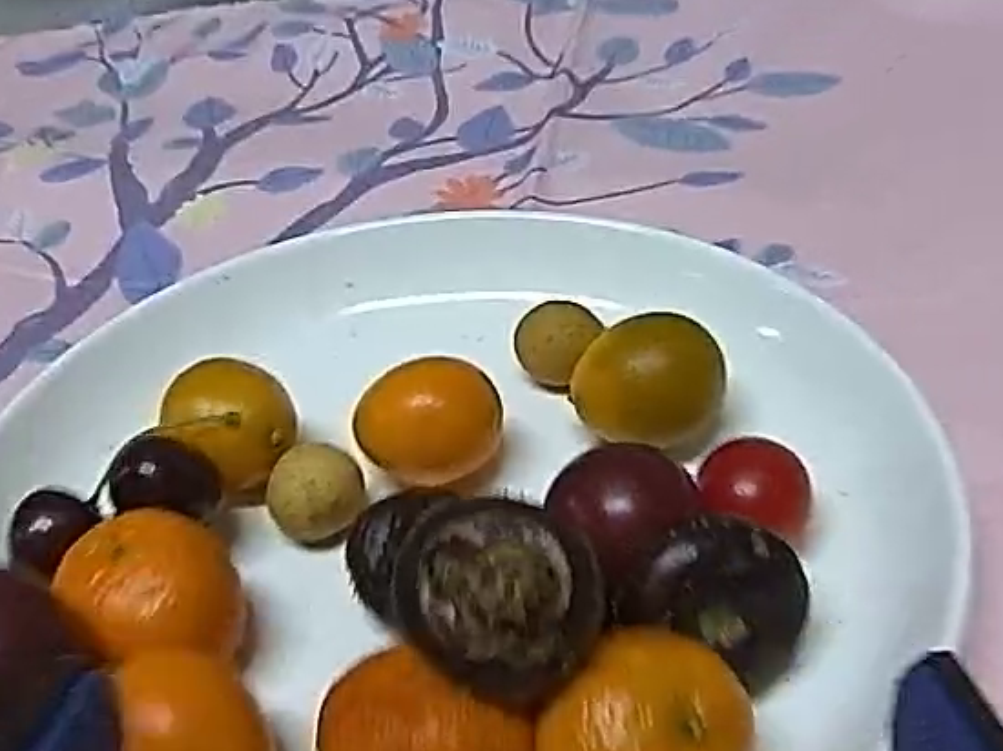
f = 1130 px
From this vantage point, how far off is the orange seen at (641, 744)? Answer in millimeters.

188 millimeters

width check, the wrinkled dark purple fruit seen at (498, 589) vs 60 millimeters: is it wider

no

Depth reading at the red cherry tomato? Answer in millimeters.

256 millimeters

